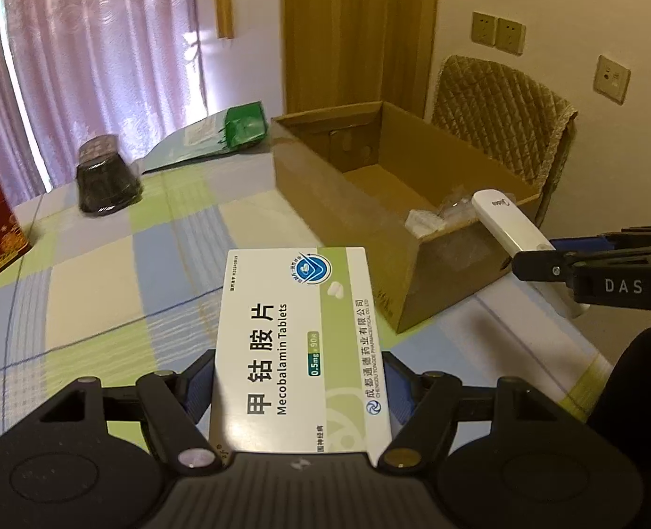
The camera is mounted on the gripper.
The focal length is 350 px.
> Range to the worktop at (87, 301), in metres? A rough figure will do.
0.38 metres
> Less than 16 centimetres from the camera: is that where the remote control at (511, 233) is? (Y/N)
N
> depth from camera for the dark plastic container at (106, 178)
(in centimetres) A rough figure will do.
50 centimetres
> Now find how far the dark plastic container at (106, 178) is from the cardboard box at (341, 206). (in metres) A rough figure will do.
0.41 metres
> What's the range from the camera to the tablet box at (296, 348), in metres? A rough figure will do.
0.14 metres
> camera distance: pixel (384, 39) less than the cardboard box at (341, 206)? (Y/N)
N
